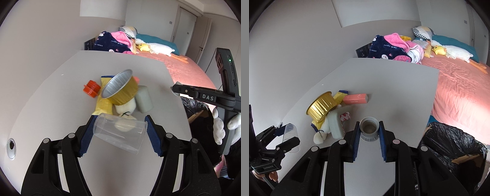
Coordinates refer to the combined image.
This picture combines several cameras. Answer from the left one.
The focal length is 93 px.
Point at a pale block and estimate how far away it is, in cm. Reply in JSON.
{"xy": [144, 98], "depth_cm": 18.8}
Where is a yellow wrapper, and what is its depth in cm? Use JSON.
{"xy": [103, 104], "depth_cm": 19.4}
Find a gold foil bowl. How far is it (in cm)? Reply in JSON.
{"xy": [120, 90], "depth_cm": 15.4}
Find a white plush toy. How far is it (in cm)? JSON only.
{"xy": [125, 106], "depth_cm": 18.5}
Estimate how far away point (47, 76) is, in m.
0.270
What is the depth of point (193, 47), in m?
2.047
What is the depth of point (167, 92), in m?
0.280
